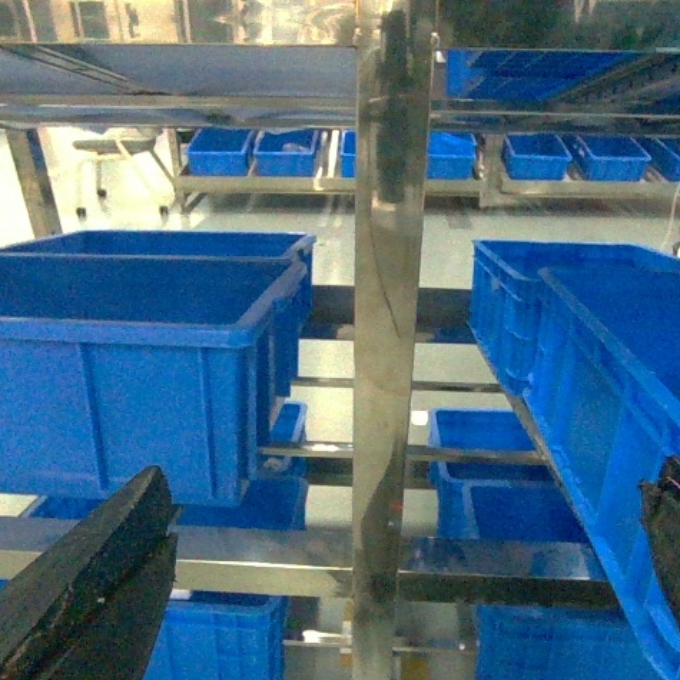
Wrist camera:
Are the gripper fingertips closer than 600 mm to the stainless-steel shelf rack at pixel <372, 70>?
yes
